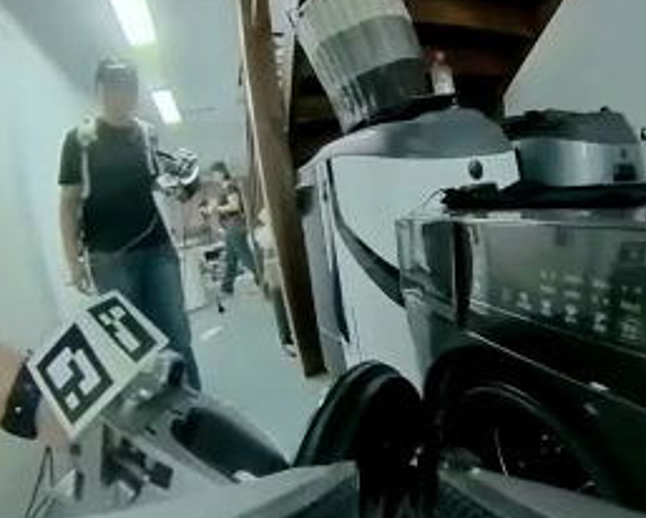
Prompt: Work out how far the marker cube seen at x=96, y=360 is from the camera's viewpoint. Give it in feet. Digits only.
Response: 0.8

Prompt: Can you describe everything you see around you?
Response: I'm looking into a bright room with pale walls and ceiling lights, with a dark front-loading machine and a white appliance on the right beside a wooden post. On the left, a person in a dark T-shirt and jeans stands facing me, and another person is further back. Near my gripper there is a block with black and white square markers, and a hand with a dark wristband is at the left edge.

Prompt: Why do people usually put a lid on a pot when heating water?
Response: To make it boil faster.

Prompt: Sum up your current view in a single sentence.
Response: A gripper is held close to a dark front-loading machine in a bright room, while people stand in the background.

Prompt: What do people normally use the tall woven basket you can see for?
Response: It is normally used for holding laundry or other household items.

